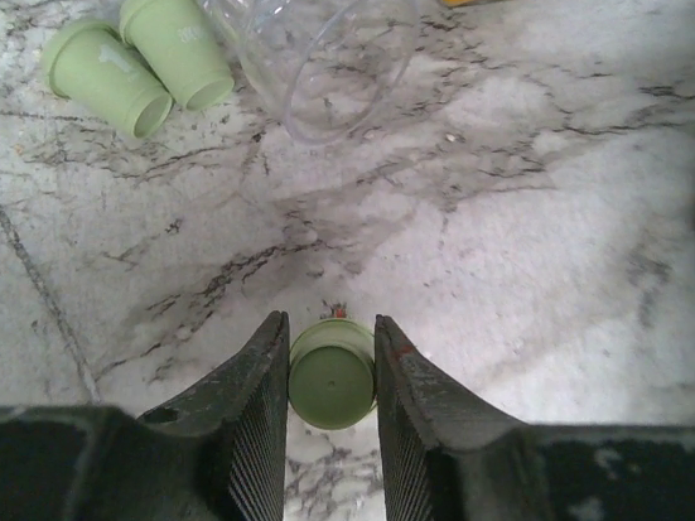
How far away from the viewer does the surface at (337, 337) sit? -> 14.2 cm
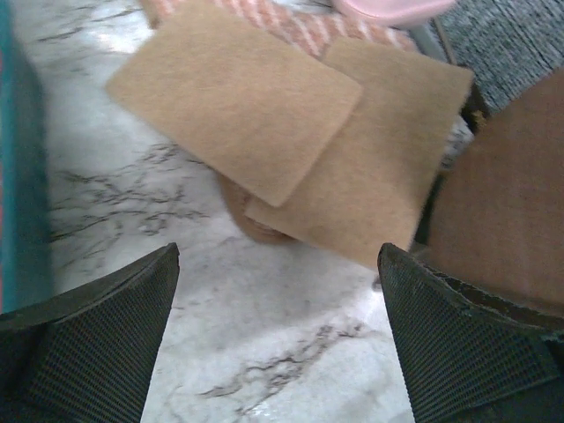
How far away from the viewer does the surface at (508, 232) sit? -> 14.1 cm
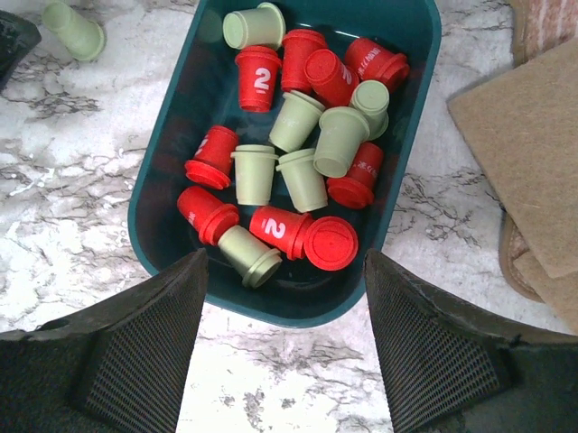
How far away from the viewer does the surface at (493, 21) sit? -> 28.6 cm
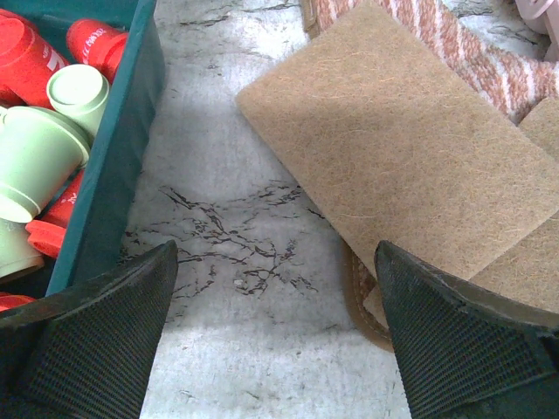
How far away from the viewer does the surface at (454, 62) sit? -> 20.5 cm
